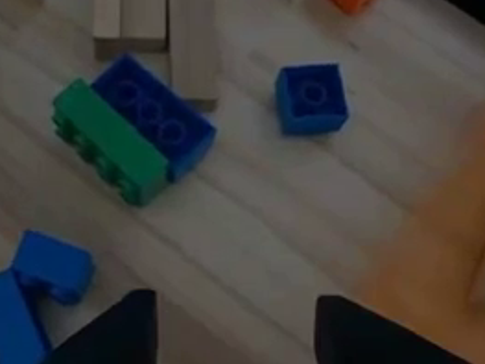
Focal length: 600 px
Operator: Hey, how wide's the small blue block at x=310, y=85? Reply in plain English.
Robot: It's about 1.4 inches across.
Operator: Need depth of the green brick at x=113, y=146 from the camera. Reply in plain English.
Robot: Around 11.4 inches.
Operator: how far between the small blue block at x=310, y=85 and the green brick at x=113, y=146
Reply in plain English.
Robot: 4.3 inches
